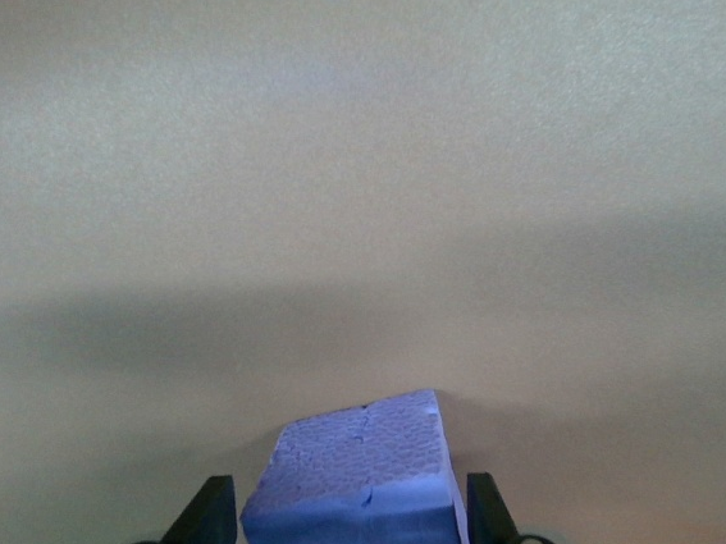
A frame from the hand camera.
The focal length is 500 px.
[INFO] distance from camera to the block at (354, 517): 0.135 m
[INFO] the block at (354, 517) sideways distance from gripper: right 0.002 m
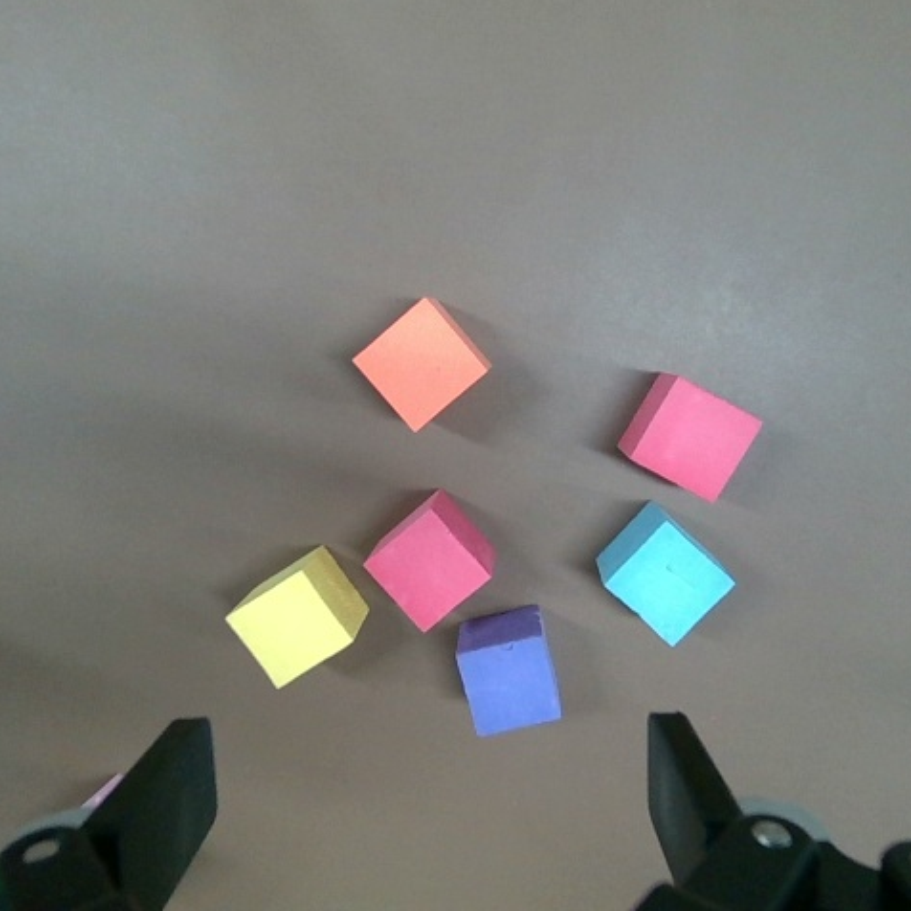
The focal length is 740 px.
[INFO] distance from camera to the orange block at (423, 360): 0.446 m
[INFO] the light blue block at (670, 580) sideways distance from gripper: right 0.133 m
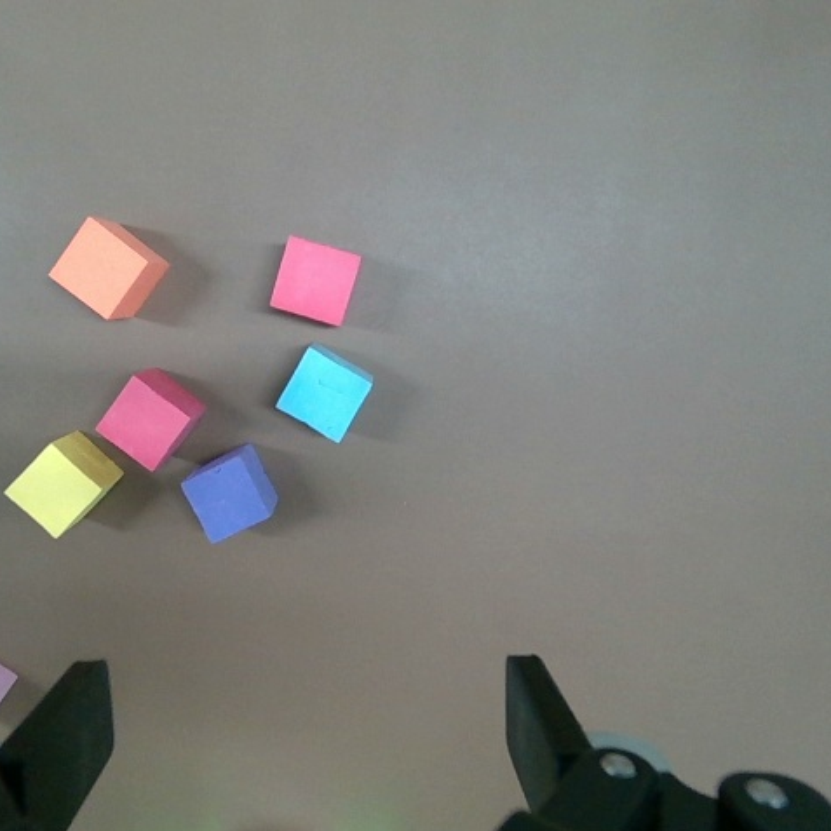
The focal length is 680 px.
[INFO] distance from camera to the pink block at (317, 277): 0.540 m
[INFO] the purple block at (232, 495) sideways distance from gripper: left 0.088 m
